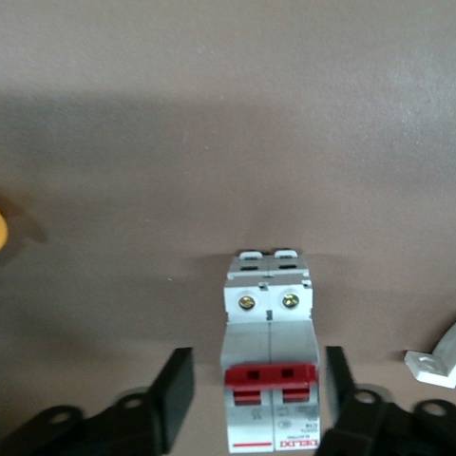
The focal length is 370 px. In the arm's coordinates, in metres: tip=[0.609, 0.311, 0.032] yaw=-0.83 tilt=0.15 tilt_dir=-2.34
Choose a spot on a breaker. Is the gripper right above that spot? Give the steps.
Breaker: pixel (269, 380)
Going straight down, the gripper lands at: (258, 363)
Gap right in the image ≈ 0.006 m
Gap up in the image ≈ 0.016 m (measured parallel to the ground, though from here the point appears below the landing spot)
Image right, in the arm's axes = (cos(yaw), sin(yaw)) = (cos(-0.83), sin(-0.83)) = (0.675, -0.738)
Image up, in the arm's axes = (-sin(yaw), cos(yaw)) = (0.738, 0.675)
Move = gap right × image right + gap up × image up = 0.006 × (0.675, -0.738) + 0.016 × (0.738, 0.675) = (0.016, 0.006) m
Goal = tip + move = (0.609, 0.311) + (0.016, 0.006) = (0.625, 0.317) m
Length of the move = √(0.016² + 0.006²) = 0.017 m
Lined up (within 0.02 m)? 0.017 < 0.02, so yes
